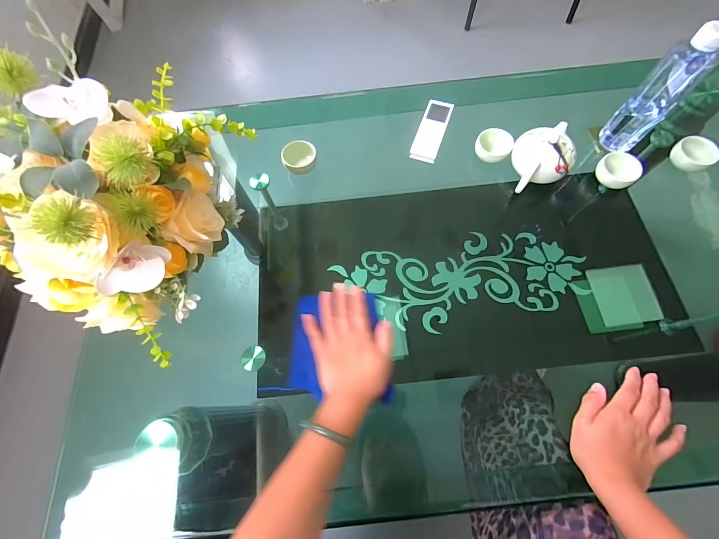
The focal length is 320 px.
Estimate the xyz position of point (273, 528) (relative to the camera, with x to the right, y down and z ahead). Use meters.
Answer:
(-0.069, 0.208, 0.258)

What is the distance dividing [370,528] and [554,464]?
1.609 feet

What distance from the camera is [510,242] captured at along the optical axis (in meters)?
0.667

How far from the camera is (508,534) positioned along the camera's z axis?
408 millimetres

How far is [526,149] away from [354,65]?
1.510m

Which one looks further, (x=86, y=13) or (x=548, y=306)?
(x=86, y=13)

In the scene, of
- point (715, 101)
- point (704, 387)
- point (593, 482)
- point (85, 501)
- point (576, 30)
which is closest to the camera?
point (593, 482)

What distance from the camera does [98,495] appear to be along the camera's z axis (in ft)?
3.768

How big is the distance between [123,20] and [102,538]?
222.7 cm

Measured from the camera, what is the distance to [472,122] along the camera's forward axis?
0.858m

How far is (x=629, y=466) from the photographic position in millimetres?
347

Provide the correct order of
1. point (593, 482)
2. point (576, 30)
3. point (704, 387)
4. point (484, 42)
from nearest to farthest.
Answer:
1. point (593, 482)
2. point (704, 387)
3. point (576, 30)
4. point (484, 42)

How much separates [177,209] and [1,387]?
1.018 meters

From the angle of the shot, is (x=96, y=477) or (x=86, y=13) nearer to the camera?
(x=96, y=477)

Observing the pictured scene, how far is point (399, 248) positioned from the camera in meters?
0.897

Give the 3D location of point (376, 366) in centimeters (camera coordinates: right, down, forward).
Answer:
(2.0, 11.9, 39.4)

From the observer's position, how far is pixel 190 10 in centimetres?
160.3

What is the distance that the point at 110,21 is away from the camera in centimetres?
152.7

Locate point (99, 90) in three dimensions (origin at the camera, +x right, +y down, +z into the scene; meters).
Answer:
(-0.255, -0.176, 0.316)

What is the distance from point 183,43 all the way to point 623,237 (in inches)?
80.00

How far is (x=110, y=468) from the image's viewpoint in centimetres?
118.4

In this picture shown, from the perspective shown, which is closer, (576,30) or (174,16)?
(576,30)

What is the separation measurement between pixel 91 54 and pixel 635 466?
2.251m
